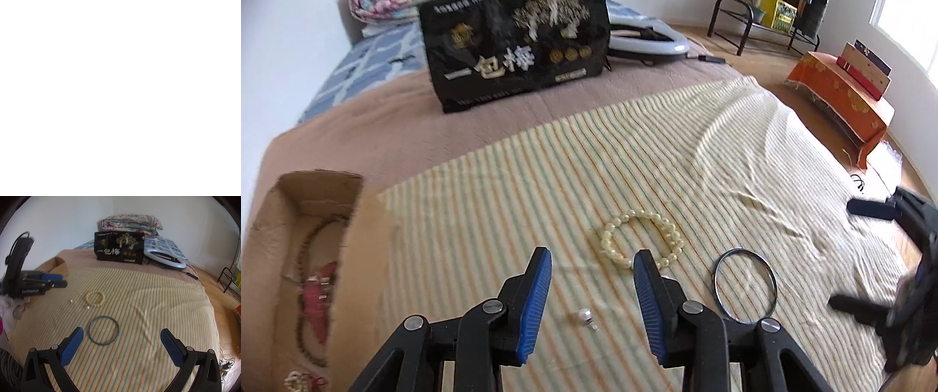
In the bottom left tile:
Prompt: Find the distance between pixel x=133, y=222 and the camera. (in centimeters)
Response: 78.6

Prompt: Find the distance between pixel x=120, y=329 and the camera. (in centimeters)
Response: 19.7

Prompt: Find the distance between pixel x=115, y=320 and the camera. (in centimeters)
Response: 21.0

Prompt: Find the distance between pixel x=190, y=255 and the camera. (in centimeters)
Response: 113.8

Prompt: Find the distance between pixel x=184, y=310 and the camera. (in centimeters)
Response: 22.2

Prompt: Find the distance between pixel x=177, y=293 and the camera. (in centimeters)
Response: 26.7

